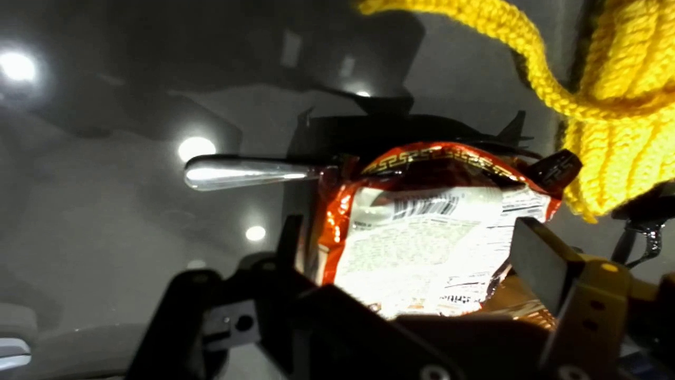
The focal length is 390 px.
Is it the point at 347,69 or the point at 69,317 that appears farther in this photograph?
the point at 69,317

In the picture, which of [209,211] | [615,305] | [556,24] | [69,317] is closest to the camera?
[615,305]

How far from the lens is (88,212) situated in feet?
0.647

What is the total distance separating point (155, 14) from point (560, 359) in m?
0.159

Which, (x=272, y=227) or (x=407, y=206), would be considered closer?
(x=407, y=206)

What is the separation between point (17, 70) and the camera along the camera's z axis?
14.2 centimetres

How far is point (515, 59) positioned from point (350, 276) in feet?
0.465

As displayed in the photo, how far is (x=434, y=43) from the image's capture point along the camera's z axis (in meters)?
0.175

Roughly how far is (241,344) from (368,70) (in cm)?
12.6

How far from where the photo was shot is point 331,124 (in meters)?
0.194

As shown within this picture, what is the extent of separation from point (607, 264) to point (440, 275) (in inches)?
4.95

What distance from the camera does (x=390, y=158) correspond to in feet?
0.603

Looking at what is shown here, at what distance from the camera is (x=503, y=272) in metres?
0.255

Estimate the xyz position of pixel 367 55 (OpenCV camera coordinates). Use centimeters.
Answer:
(1.3, -6.0, 17.1)

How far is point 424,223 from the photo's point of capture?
0.197 m

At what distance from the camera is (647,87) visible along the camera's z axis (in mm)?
192

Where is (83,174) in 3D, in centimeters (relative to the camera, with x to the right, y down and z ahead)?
(-11.9, -0.7, 18.1)

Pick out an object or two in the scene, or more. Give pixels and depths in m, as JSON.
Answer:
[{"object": "shiny handle", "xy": [247, 172], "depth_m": 0.200}, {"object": "yellow knitted cloth", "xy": [622, 131], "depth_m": 0.215}, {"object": "packet", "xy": [422, 248], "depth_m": 0.215}]
